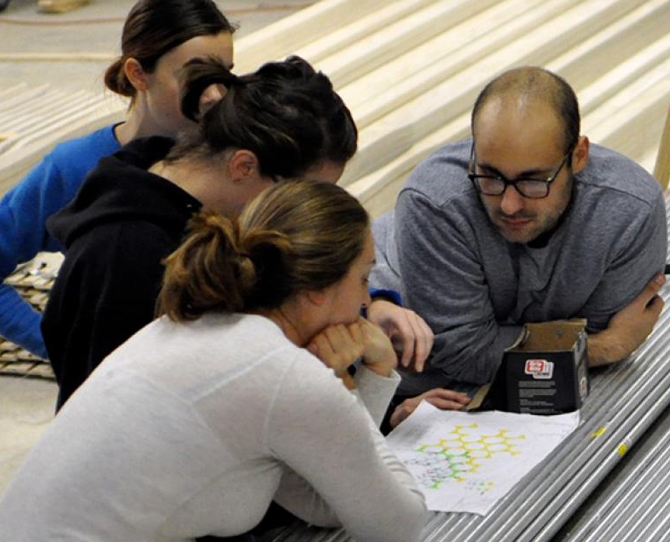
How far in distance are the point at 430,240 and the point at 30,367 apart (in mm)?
2577

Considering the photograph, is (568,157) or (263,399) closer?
(263,399)

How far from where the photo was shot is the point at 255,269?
2.22 metres

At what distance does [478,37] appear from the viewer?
296 inches

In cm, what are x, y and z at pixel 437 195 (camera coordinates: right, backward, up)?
(23, -312, 17)

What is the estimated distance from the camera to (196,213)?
237 cm

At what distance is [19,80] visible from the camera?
8.82m

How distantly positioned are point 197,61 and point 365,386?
31.4 inches

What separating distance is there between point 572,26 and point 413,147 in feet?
5.39

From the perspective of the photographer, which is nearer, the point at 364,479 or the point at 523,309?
the point at 364,479

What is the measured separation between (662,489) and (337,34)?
5.05 m

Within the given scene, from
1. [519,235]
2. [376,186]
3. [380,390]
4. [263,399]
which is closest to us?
[263,399]

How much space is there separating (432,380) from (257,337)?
119cm

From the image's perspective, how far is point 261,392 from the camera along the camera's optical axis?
212cm

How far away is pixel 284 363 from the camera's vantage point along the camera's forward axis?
6.98ft

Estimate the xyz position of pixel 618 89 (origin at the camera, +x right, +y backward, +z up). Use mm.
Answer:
(1421, -7077, 909)

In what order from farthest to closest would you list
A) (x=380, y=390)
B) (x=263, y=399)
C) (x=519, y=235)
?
(x=519, y=235) → (x=380, y=390) → (x=263, y=399)

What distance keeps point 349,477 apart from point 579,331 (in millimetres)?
941

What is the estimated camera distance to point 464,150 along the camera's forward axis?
323cm

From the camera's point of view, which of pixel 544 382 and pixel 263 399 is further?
pixel 544 382

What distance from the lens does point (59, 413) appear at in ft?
7.43

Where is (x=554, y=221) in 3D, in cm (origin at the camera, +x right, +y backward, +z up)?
(48, -309, 11)

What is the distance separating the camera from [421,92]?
6789mm
